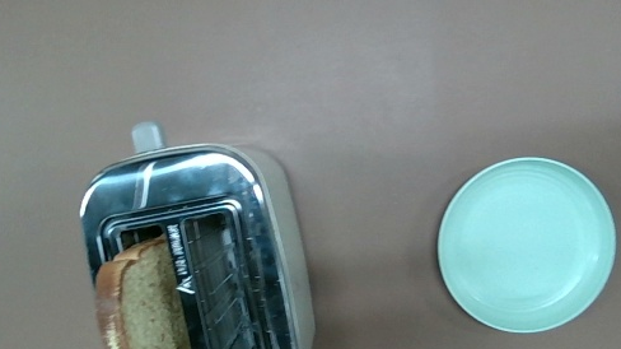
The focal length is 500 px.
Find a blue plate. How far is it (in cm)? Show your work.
Position in the image: (526, 247)
Edge pixels: (438, 245), (615, 245)
Apparent span = 615 - 438 = 177 px
Actual span ~ 19.9 cm
Depth = focal length * actual span / apparent span = 500 * 19.9 / 177 = 56.2 cm
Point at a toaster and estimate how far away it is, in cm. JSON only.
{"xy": [216, 199], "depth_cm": 38.5}
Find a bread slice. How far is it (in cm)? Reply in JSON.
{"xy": [140, 317], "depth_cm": 36.6}
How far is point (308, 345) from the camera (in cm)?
47.6
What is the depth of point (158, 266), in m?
0.40
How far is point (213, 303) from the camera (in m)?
0.41
